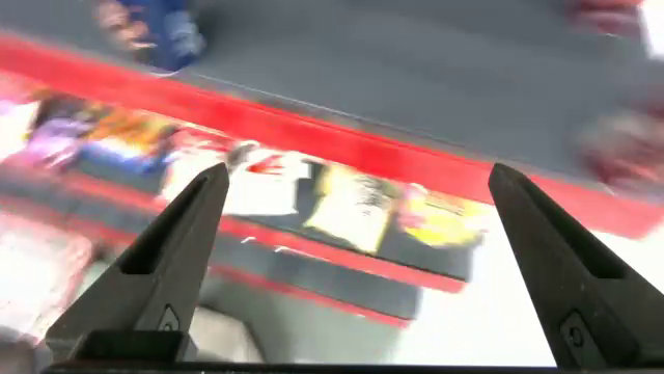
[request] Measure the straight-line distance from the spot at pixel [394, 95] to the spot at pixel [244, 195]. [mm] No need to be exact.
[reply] 449 mm.
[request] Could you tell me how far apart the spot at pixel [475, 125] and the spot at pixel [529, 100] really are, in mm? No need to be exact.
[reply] 61 mm.
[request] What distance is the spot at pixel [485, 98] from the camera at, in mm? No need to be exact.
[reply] 300 mm.
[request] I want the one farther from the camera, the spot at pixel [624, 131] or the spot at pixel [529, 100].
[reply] The spot at pixel [529, 100].
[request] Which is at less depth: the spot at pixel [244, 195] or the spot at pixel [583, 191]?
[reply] The spot at pixel [583, 191].
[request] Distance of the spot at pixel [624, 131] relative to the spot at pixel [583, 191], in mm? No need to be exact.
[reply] 54 mm.
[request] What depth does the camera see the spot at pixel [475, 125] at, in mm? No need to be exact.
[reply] 287 mm.
